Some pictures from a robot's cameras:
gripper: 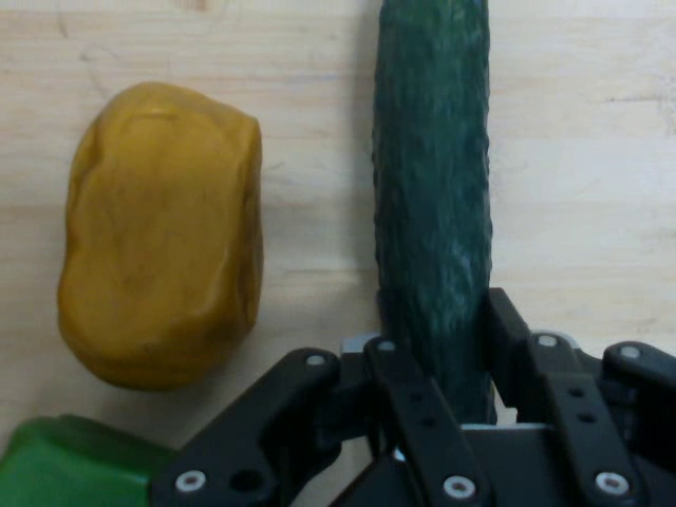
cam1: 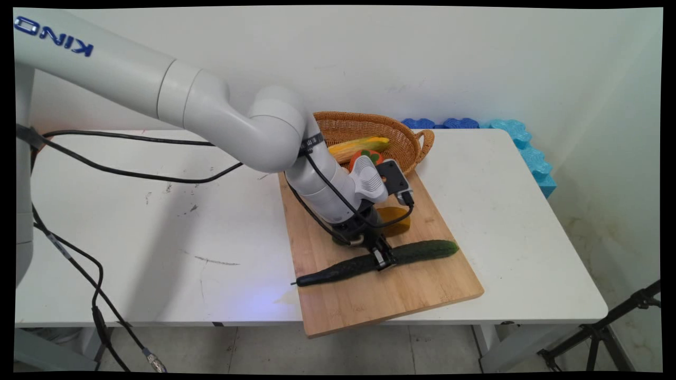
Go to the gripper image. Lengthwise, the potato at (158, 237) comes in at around 92 millimetres.
